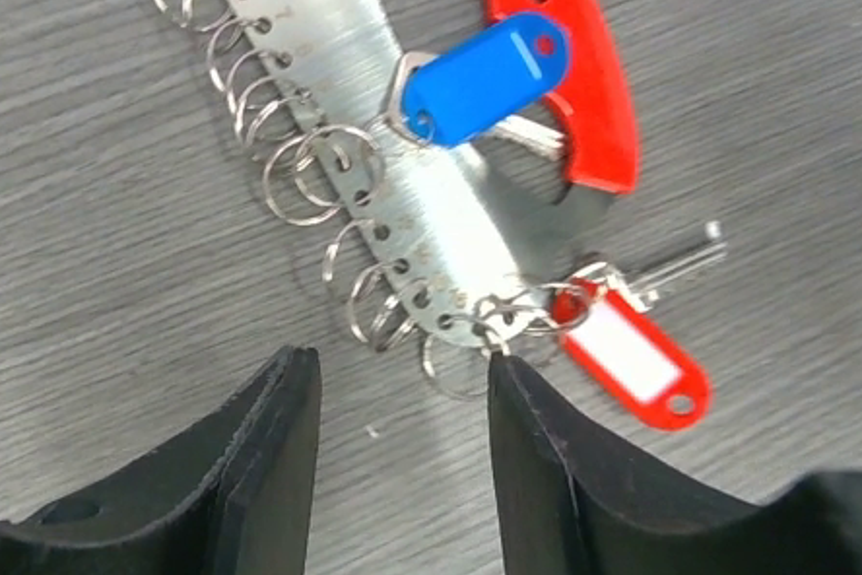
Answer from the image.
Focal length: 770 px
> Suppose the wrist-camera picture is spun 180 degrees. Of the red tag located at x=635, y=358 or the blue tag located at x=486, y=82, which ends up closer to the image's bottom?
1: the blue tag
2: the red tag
1
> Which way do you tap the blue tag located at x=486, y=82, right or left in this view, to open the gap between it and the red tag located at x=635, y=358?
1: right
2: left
2
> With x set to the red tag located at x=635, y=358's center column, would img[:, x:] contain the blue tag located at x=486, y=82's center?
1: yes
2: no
2
